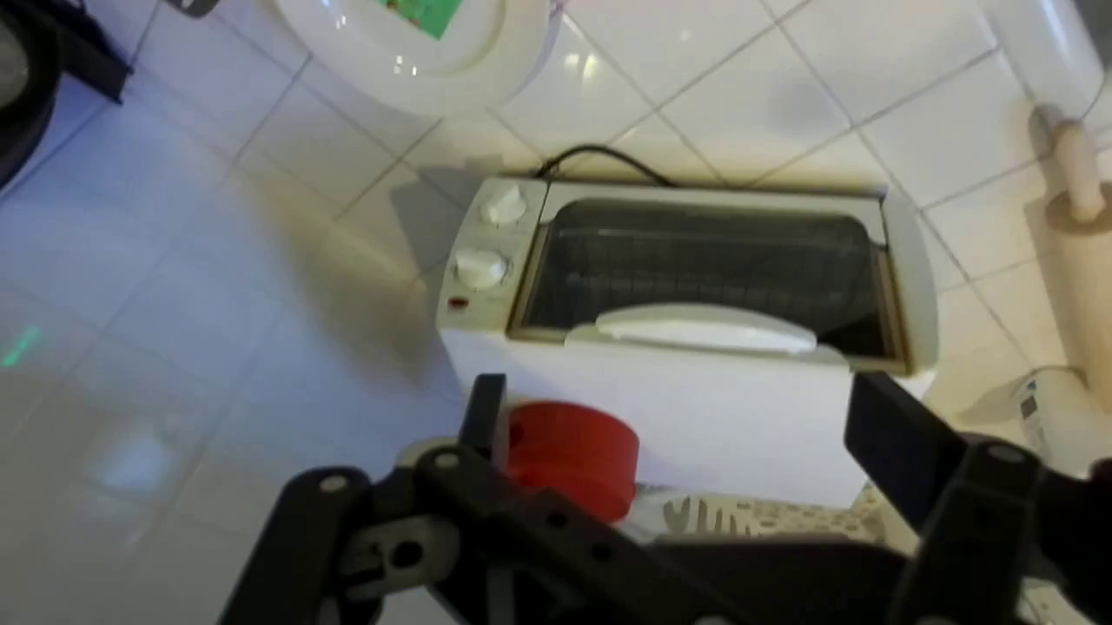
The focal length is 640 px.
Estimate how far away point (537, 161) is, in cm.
57.9
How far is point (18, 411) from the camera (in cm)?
48.0
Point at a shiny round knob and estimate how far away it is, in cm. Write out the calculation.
Pixel: (480, 263)
Edges: (455, 269), (506, 269)
Apparent span = 506 - 455 = 51 px
Physical span ≈ 3.9 cm
Distance from the camera = focal length · physical span / apparent span = 640 · 3.9 / 51 = 48.9 cm
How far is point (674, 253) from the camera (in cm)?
51.4
